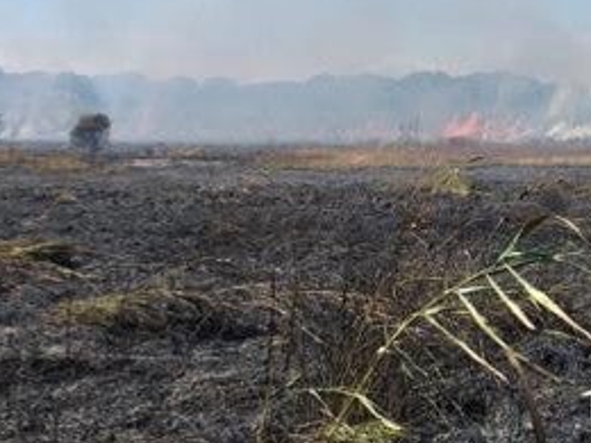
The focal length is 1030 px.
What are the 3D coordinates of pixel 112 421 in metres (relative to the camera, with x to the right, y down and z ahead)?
(-0.72, 0.79, 4.21)

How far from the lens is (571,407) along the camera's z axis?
4174mm

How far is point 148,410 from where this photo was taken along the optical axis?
436 cm

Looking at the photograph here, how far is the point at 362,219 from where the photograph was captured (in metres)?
13.0

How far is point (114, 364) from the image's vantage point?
5302mm

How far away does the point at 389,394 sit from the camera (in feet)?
13.0

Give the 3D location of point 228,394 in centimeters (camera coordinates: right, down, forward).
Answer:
(-28, 73, 442)

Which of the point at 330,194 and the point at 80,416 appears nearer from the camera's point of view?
the point at 80,416

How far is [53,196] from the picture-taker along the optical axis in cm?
1747

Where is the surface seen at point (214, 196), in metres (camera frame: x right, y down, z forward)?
(-1.33, -0.42, 17.67)

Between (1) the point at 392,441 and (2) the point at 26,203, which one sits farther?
(2) the point at 26,203

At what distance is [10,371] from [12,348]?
0.69 metres

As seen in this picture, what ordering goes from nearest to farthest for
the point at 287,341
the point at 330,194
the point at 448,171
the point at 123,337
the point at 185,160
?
the point at 448,171
the point at 287,341
the point at 123,337
the point at 330,194
the point at 185,160

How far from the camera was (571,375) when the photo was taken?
4.71 metres

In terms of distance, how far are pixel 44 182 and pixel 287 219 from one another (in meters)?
12.0

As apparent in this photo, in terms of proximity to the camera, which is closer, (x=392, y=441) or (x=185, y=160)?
(x=392, y=441)

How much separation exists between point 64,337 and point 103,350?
0.36 meters

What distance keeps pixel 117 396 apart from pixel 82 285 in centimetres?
347

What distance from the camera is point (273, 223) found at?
12.5 meters

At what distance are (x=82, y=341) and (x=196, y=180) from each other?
18.9 m

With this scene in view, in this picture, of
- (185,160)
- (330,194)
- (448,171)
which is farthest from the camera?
(185,160)

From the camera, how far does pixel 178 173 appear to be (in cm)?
2902

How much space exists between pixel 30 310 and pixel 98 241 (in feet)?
13.2
